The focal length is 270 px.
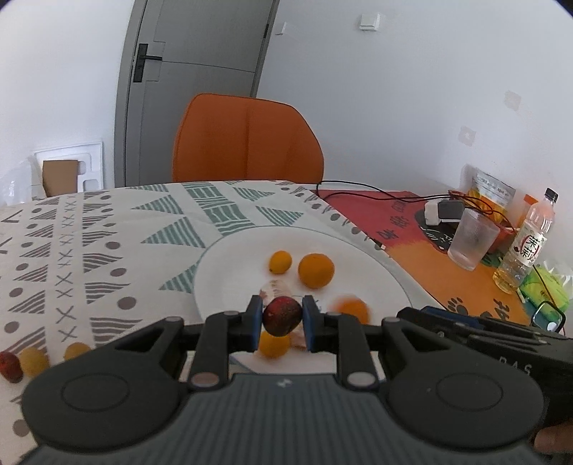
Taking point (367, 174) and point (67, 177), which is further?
point (67, 177)

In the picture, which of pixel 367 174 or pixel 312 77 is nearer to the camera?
pixel 367 174

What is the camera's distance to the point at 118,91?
109.3 cm

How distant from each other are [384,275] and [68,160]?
1626mm

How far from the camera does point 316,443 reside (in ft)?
0.130

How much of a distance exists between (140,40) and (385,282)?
161.4 centimetres

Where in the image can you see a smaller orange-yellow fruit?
(280,262)

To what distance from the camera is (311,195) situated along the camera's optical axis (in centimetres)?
49.1

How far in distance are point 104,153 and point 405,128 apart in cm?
154.6

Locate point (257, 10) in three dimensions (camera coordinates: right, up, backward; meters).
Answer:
(-0.165, 1.444, -1.213)

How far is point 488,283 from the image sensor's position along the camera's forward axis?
403 mm

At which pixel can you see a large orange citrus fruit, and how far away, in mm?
(316, 270), 264 mm

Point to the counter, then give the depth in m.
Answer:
(72,250), 0.236 m

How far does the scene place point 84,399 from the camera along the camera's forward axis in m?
0.041

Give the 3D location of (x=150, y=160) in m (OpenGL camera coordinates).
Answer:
(-0.815, 0.477, -1.433)

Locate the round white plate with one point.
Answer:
[222, 264]

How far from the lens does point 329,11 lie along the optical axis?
940 mm

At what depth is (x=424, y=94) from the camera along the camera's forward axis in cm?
71.2

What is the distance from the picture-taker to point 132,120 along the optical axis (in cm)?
124.0

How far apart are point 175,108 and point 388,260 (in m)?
1.505

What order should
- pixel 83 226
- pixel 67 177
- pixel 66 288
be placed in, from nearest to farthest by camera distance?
1. pixel 66 288
2. pixel 83 226
3. pixel 67 177

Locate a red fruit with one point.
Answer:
[9,364]
